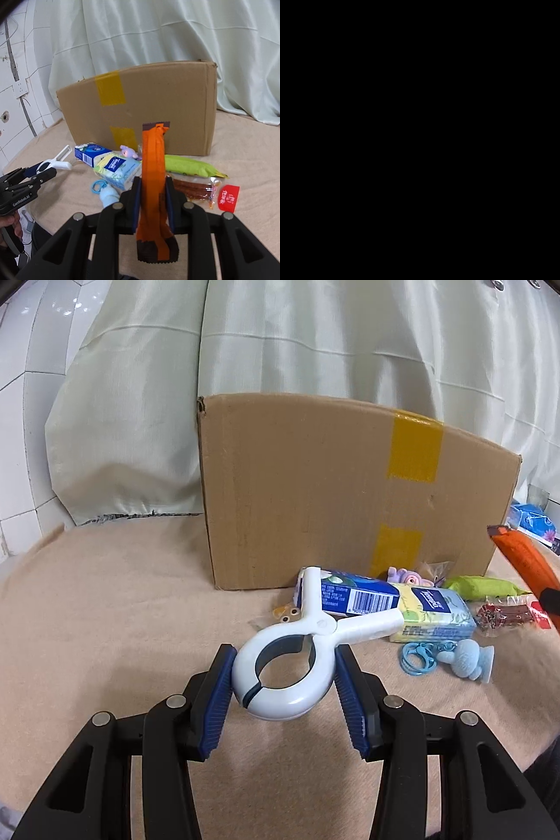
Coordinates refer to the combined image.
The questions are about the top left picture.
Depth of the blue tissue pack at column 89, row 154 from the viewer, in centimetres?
Approximately 23.0 centimetres

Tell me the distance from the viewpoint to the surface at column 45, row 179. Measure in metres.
Approximately 0.177 metres

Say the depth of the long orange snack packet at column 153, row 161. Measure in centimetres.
Approximately 11.6 centimetres

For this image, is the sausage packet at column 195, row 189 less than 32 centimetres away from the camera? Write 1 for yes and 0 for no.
1

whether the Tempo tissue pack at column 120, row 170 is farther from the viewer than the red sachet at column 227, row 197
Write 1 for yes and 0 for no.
1

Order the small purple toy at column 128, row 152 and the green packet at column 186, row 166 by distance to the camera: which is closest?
The green packet

